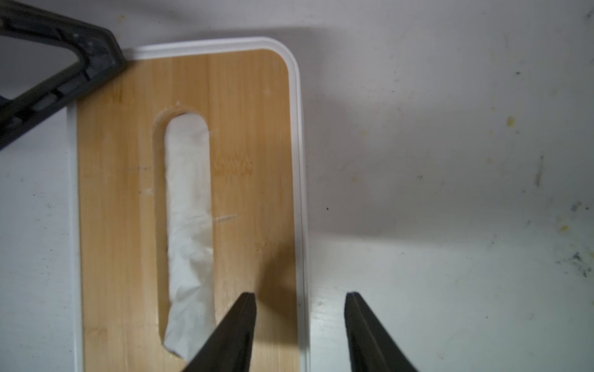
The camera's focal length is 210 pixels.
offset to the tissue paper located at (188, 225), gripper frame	62 millimetres left, 16 millimetres up, 32 millimetres forward
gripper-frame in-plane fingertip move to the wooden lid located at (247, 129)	26 millimetres left, 64 millimetres up
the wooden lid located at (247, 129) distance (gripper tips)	81 millimetres
